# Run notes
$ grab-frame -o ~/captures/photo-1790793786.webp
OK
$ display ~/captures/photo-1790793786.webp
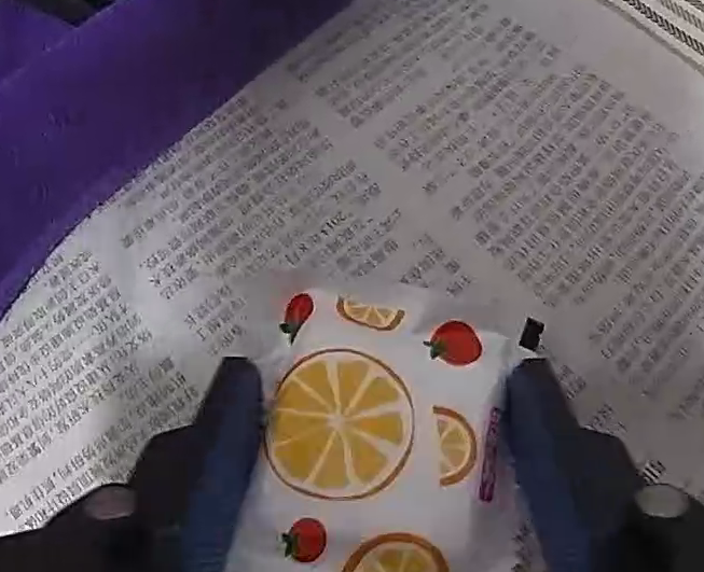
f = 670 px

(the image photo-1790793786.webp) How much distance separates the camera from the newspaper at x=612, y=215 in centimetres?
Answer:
13.7
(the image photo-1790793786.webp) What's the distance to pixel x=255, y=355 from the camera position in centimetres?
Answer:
13.0
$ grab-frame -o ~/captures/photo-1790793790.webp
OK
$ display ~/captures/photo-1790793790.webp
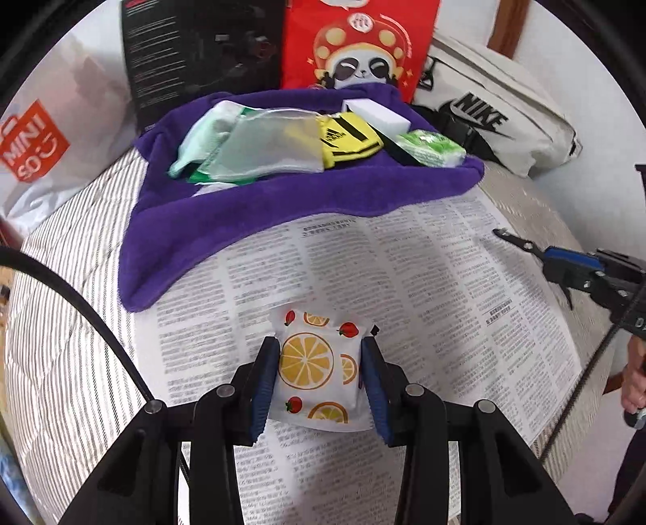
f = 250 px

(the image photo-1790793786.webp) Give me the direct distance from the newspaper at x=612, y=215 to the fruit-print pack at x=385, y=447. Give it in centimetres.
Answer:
7.1
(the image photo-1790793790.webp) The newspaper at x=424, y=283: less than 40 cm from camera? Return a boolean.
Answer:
true
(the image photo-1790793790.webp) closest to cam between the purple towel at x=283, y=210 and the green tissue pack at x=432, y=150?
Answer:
purple towel
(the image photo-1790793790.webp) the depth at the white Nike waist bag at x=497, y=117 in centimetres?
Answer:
26.3
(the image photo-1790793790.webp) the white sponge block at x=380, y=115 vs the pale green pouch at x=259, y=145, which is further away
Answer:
white sponge block
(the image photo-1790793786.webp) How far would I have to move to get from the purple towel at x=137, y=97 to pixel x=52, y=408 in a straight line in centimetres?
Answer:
6.8
